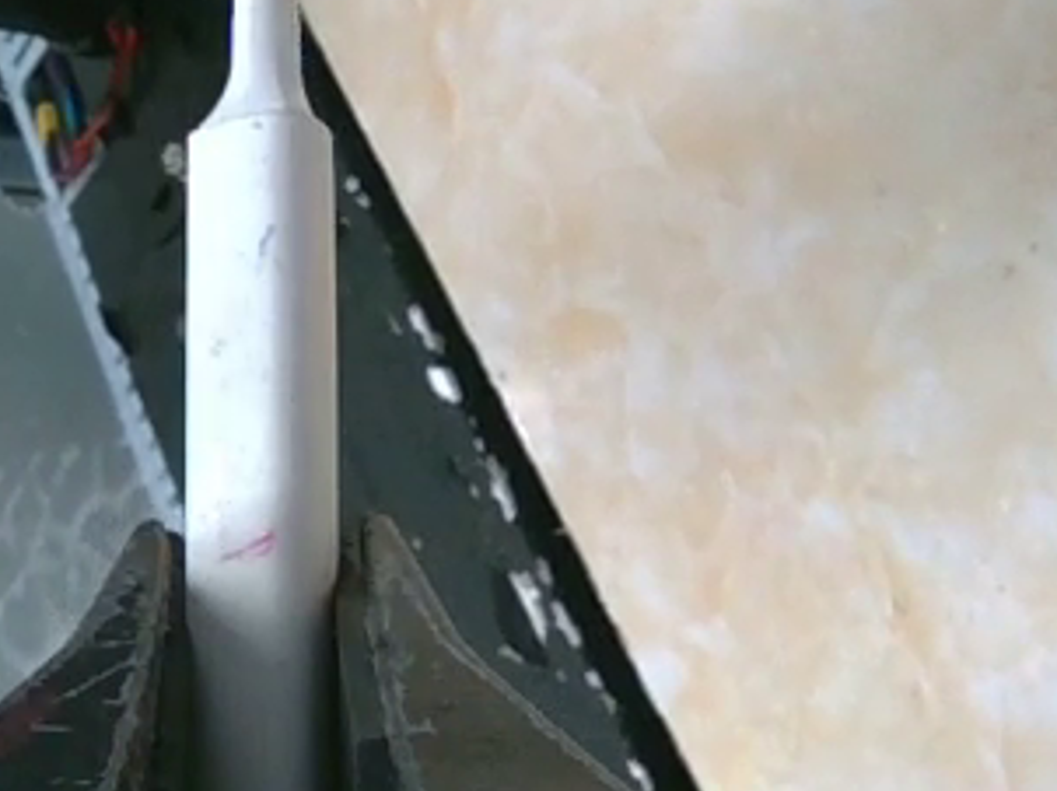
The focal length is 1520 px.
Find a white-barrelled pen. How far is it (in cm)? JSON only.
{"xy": [260, 215], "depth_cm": 12.4}
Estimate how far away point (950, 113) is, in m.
0.288
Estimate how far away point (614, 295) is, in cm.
34.9
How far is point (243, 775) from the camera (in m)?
0.114
